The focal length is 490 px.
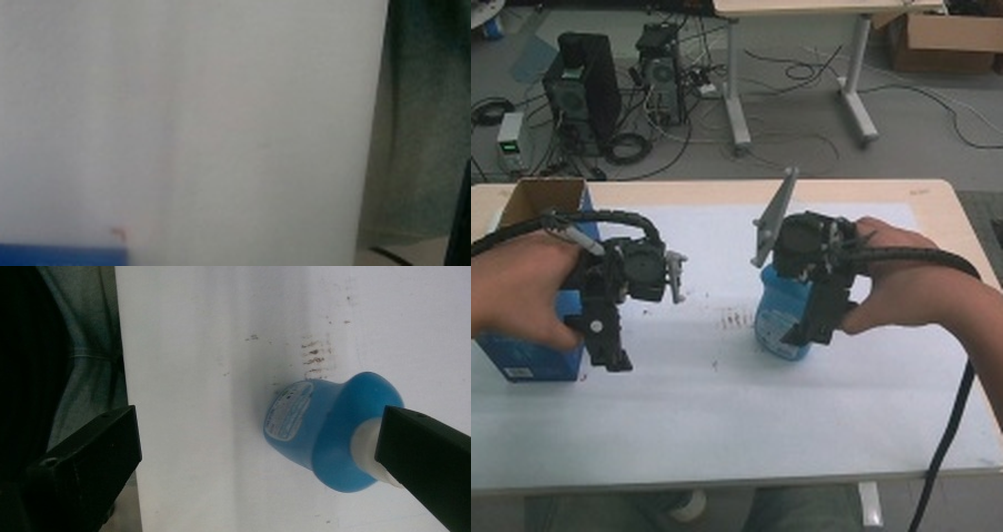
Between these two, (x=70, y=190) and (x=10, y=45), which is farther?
(x=70, y=190)

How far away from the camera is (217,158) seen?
0.285 metres

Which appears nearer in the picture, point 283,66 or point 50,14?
point 50,14

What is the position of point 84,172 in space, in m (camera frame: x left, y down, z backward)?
(0.089, 0.023, -0.277)

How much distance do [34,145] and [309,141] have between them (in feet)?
0.519

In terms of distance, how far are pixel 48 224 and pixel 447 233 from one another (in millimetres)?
329

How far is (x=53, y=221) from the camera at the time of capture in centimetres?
28.2

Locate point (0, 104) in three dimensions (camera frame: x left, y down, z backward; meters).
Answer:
(0.133, -0.016, -0.262)

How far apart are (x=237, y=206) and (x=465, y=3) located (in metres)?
0.230

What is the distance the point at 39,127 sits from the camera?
0.878 ft

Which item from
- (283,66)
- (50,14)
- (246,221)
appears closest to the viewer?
(50,14)

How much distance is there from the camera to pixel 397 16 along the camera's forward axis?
413mm

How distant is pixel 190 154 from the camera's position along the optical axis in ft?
0.927

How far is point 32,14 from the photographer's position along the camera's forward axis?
25.3 cm

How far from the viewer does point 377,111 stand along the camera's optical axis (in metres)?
0.401

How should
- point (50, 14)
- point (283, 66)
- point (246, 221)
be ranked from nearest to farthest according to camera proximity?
point (50, 14), point (283, 66), point (246, 221)

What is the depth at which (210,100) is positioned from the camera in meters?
0.276

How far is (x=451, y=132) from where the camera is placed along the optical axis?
0.398 meters

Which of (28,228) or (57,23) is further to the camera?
(28,228)

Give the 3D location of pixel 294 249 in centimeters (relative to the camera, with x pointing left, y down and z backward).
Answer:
(-3.5, 7.1, -30.6)

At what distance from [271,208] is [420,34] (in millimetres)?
203

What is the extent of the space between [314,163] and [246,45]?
7.9cm
